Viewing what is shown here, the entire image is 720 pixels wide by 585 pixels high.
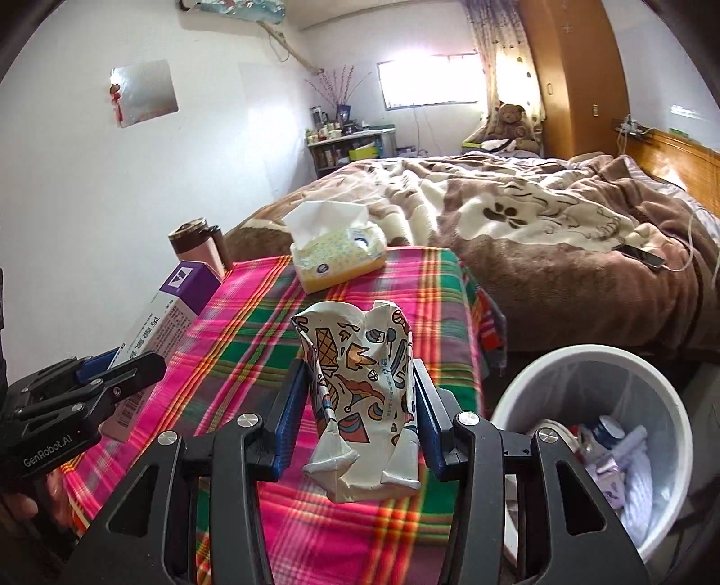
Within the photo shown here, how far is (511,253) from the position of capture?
0.524 metres

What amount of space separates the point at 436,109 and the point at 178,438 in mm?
2836

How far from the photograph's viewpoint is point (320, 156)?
236.5 centimetres

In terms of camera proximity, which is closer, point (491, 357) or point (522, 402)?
point (522, 402)

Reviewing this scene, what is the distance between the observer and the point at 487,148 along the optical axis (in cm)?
182.4

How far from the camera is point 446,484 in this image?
163 millimetres

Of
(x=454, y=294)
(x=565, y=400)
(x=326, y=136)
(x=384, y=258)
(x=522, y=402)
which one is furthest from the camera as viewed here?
(x=326, y=136)

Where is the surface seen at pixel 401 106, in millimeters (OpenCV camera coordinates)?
(463, -1834, 2165)

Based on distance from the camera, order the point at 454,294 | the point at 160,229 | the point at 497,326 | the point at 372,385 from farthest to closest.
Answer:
the point at 160,229
the point at 497,326
the point at 454,294
the point at 372,385

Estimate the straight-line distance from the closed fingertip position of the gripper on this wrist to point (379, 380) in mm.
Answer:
36

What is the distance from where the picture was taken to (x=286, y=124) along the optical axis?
6.421ft

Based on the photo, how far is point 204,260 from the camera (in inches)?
19.01

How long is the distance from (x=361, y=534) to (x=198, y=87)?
2.012 metres

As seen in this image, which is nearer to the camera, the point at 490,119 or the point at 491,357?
the point at 491,357

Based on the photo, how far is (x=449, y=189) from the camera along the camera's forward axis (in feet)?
2.692

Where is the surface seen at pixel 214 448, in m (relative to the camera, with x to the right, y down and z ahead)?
(-0.039, 0.042, 0.063)

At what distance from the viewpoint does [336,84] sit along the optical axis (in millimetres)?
2175

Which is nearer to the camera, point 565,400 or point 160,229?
point 565,400

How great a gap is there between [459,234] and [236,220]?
150.4 centimetres

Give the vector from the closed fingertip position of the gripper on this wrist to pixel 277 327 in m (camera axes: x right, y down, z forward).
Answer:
(-0.102, 0.002, 0.234)

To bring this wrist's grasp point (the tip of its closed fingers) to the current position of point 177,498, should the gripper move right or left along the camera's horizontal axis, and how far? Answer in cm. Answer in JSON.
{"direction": "left", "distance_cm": 4.6}

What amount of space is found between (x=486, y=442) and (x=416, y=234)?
621 millimetres

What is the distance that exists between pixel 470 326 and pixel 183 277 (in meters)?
0.291

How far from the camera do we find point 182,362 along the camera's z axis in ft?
1.100

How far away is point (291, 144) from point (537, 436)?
8.155ft

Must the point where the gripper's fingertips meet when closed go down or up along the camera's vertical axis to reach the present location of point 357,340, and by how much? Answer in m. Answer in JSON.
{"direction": "up", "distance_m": 0.021}

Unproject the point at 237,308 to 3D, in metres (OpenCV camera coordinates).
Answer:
(-0.185, 0.016, 0.421)
